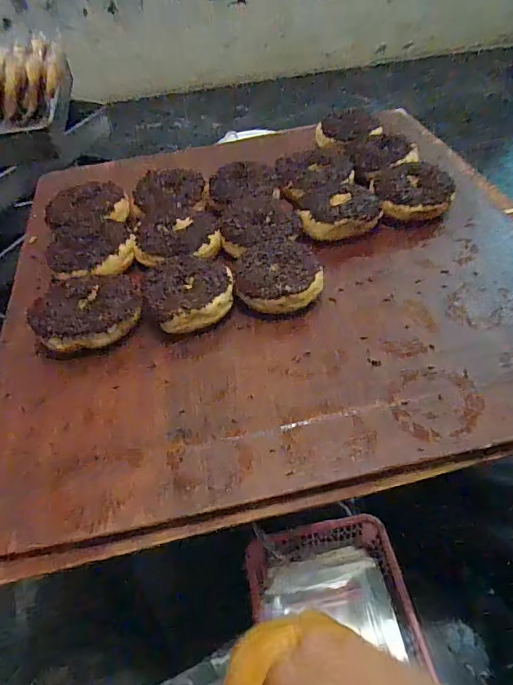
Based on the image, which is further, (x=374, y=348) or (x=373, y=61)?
(x=373, y=61)

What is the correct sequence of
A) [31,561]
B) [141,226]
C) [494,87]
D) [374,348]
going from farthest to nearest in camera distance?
[494,87], [141,226], [374,348], [31,561]

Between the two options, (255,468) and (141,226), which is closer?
(255,468)

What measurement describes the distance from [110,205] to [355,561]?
574 millimetres

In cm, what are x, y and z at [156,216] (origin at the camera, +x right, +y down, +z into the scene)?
(-11.7, -14.8, 53.6)

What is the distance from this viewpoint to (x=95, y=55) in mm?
1976

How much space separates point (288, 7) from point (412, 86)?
0.658 m

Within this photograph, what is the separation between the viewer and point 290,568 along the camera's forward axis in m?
0.626

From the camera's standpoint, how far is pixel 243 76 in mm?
2130

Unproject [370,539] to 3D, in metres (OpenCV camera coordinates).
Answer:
(0.162, 0.278, 0.646)

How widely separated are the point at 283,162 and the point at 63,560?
508 millimetres

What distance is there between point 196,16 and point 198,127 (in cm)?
56.5

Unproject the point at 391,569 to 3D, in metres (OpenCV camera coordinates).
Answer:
(0.179, 0.300, 0.604)

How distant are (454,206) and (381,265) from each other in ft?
0.450

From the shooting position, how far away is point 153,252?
0.492 metres

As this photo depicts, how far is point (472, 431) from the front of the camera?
35.5 cm

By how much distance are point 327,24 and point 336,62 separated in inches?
6.10

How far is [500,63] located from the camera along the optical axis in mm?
1974

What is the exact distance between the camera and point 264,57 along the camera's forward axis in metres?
2.103

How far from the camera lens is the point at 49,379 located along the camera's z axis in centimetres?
42.1

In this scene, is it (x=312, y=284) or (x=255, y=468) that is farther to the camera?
(x=312, y=284)

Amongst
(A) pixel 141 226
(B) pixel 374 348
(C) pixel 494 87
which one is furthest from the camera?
(C) pixel 494 87

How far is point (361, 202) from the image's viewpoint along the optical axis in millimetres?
505
